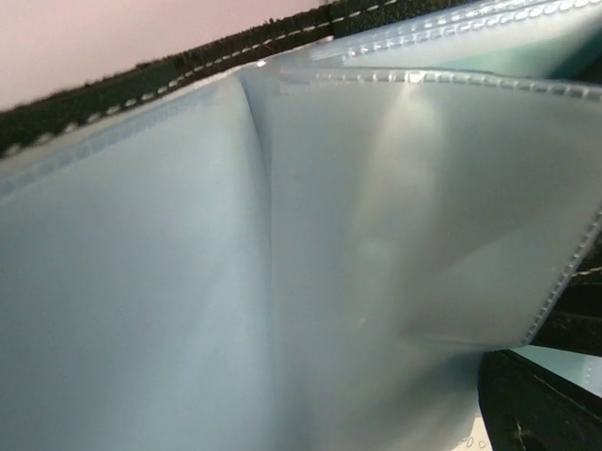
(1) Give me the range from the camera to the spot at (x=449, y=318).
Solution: about 0.087 meters
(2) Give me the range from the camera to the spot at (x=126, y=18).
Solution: about 0.458 meters
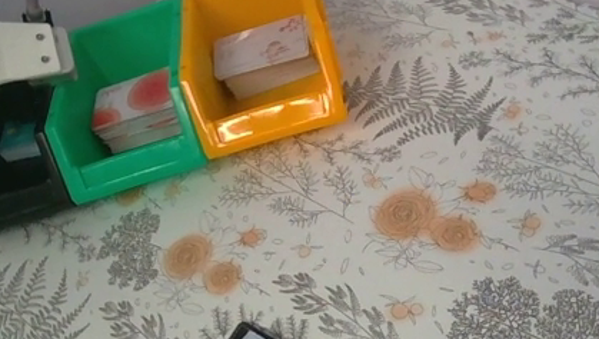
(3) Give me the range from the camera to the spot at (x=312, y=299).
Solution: about 0.421 meters
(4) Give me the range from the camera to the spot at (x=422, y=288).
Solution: about 0.398 meters
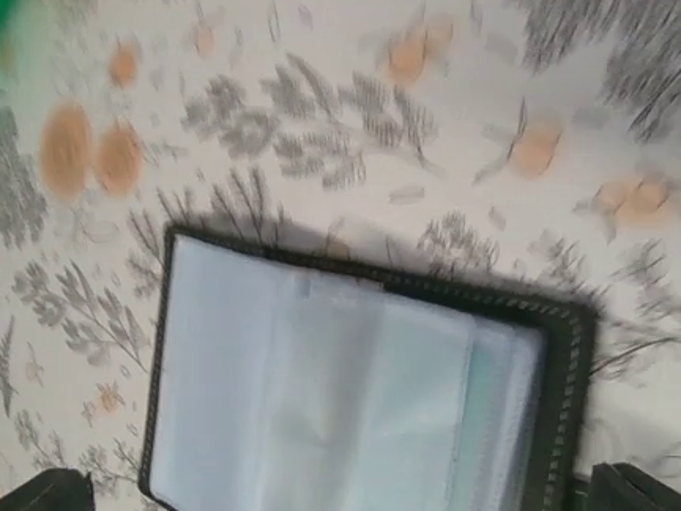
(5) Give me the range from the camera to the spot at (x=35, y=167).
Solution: about 0.315 meters
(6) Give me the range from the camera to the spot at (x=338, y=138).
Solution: about 0.206 meters
